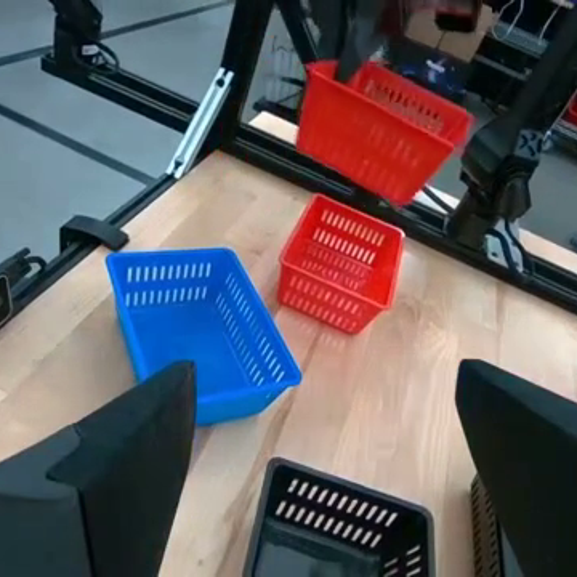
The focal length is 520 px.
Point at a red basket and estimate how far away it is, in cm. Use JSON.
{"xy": [382, 129], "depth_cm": 36.6}
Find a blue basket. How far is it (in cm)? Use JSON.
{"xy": [194, 314], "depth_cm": 46.6}
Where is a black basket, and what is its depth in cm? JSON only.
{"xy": [335, 529], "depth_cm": 34.5}
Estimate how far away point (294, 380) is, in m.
0.372
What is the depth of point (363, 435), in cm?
42.6
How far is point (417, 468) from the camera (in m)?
0.418
